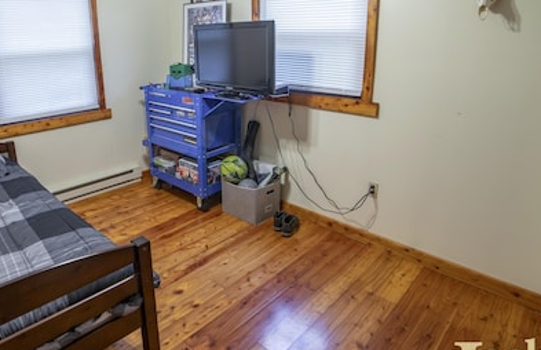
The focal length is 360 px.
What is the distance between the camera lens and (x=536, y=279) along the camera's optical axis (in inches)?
91.9

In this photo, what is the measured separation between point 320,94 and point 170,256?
1587 millimetres

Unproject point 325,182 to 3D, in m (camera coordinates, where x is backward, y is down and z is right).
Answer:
(-2.92, 0.04, 0.39)

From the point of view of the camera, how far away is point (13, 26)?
2.43 meters

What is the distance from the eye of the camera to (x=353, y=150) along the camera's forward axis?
272 cm

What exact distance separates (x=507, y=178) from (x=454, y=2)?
100cm

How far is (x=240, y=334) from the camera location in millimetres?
1947

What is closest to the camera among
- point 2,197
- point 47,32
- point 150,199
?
point 2,197

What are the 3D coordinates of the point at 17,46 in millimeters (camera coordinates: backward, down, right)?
(-2488, -1015, -2010)

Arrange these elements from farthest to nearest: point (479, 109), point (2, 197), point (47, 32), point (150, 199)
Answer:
1. point (150, 199)
2. point (47, 32)
3. point (479, 109)
4. point (2, 197)

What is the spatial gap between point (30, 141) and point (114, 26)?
4.19ft

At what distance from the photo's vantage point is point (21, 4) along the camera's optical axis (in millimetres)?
2425

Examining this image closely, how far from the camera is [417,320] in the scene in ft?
7.14

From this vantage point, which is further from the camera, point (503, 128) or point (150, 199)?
point (150, 199)

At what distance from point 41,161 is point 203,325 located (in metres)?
2.02

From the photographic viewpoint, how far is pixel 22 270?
132 cm

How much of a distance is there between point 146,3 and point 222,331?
2930mm

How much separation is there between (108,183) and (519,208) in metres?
3.08

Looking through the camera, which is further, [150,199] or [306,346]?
[150,199]

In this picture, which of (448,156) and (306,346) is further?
(448,156)

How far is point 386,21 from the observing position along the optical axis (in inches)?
91.7

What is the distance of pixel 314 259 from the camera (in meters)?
2.61

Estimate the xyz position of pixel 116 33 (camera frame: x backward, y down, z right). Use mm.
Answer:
(-3081, -1319, -1442)
